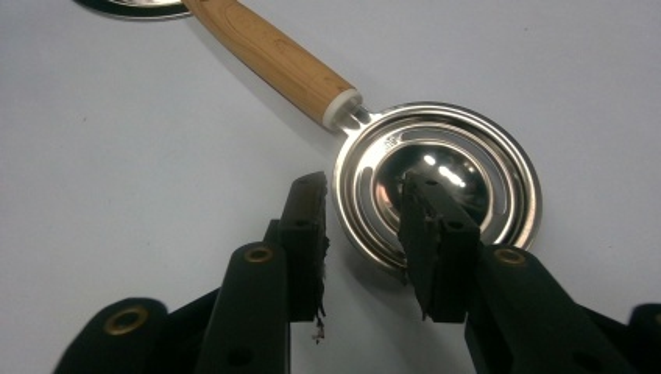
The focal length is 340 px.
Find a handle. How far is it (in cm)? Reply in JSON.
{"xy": [304, 80], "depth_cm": 13.8}
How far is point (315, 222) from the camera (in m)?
0.08
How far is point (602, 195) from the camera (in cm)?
13.3
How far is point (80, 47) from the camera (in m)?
0.18
